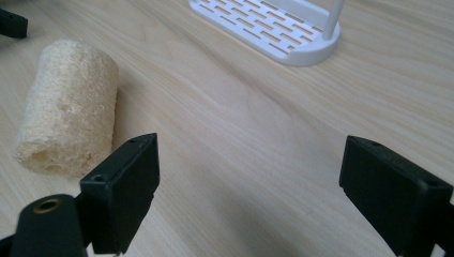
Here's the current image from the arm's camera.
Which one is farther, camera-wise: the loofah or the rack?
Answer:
The rack.
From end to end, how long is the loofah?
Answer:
Roughly 3 in.
